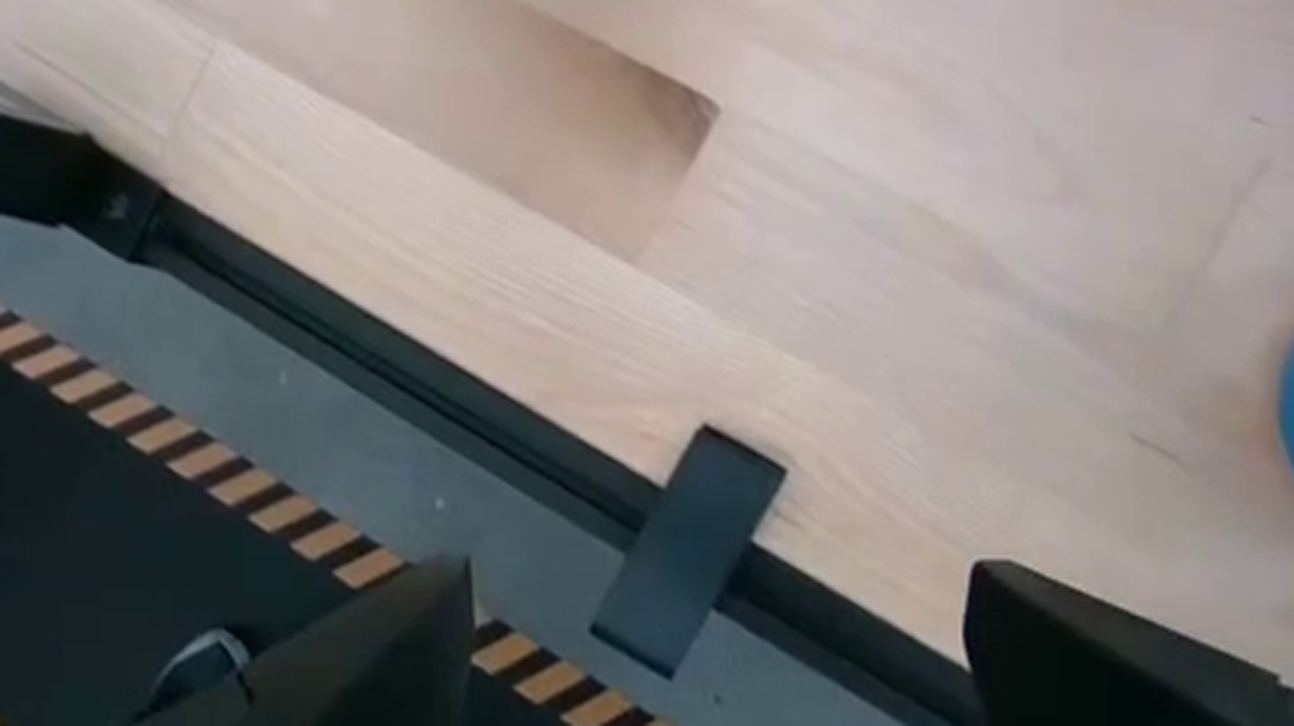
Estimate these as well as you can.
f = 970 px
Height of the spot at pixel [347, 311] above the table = 0.0 cm.
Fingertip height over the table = 13.9 cm.
